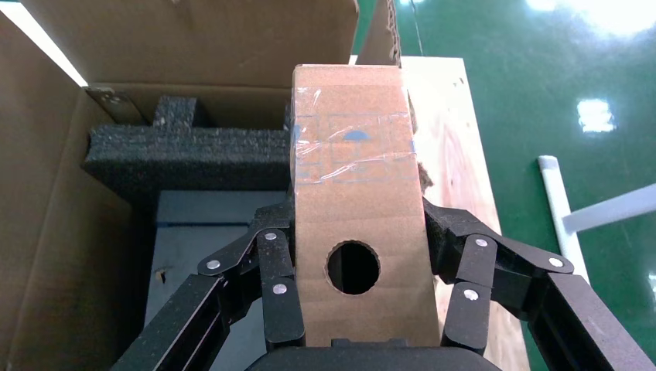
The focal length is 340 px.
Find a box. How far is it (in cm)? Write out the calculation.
Position in the image: (379, 220)
Edges: (295, 213), (421, 199)
Size in pixels = sqrt((421 - 295)**2 + (213 - 199)**2) = 127 px
Real size ~ 4.9 cm
Depth = focal length * real size / size in pixels = 340 * 4.9 / 127 = 13.1 cm
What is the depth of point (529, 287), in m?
0.10
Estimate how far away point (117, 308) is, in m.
0.36
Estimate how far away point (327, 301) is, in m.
0.12
